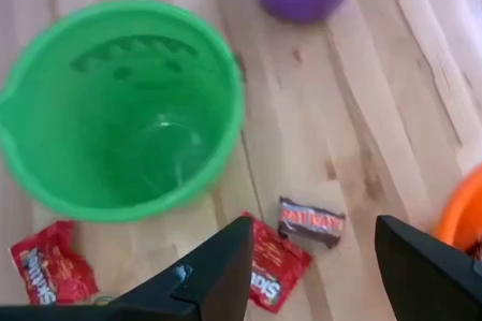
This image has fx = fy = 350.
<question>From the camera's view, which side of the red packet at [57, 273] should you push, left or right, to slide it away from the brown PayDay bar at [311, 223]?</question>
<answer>right</answer>
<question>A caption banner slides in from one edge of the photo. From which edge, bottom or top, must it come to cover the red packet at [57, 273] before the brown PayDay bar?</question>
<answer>bottom</answer>
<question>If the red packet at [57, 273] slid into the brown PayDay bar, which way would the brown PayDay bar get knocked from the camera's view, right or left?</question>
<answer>right</answer>
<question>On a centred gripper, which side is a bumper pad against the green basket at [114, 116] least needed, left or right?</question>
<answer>right</answer>
